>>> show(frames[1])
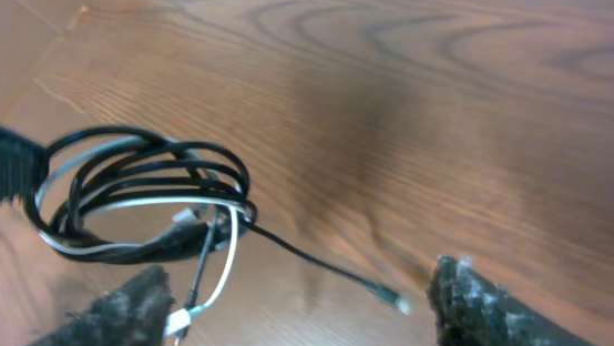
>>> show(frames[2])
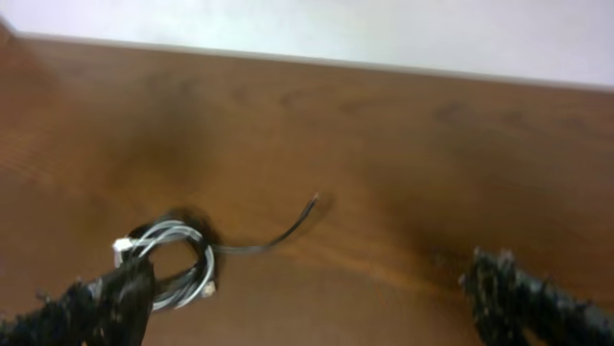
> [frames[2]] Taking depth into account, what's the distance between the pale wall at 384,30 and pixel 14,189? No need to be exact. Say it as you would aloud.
Six hundred thirty-nine millimetres.
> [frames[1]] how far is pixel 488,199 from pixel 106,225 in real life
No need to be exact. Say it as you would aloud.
Four hundred fifty-three millimetres.
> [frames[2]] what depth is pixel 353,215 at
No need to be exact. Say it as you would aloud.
Three hundred eighty-three millimetres.
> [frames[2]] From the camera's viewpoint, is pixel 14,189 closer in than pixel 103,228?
No.
